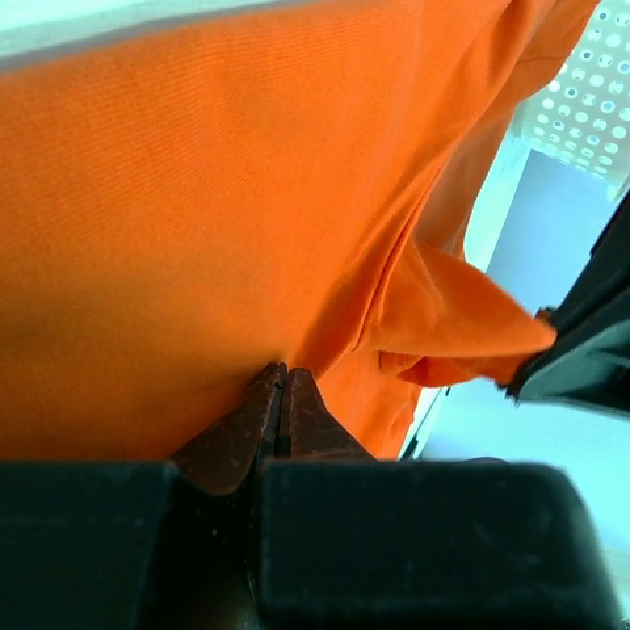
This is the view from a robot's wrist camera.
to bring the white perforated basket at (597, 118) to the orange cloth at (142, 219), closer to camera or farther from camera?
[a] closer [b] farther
[a]
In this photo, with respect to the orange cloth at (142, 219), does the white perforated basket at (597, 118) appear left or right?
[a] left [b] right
[b]
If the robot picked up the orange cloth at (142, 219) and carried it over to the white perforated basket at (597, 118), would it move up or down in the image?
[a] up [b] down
[a]
